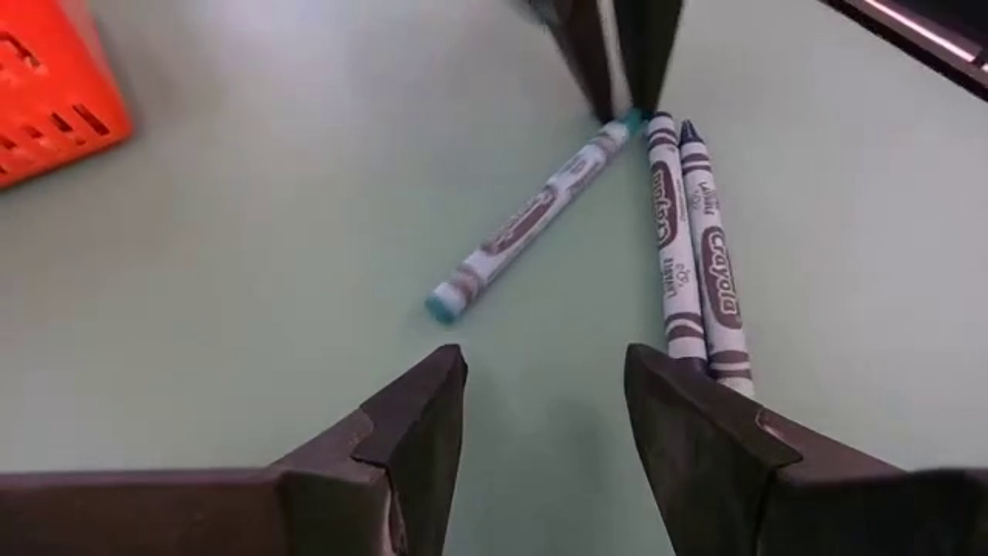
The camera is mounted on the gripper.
From the current fingertip position, the blue-grey paper-wrapped crayon at pixel (x=729, y=357) is reached by moving 4 centimetres to the right, 0 centimetres up and 0 centimetres forward.
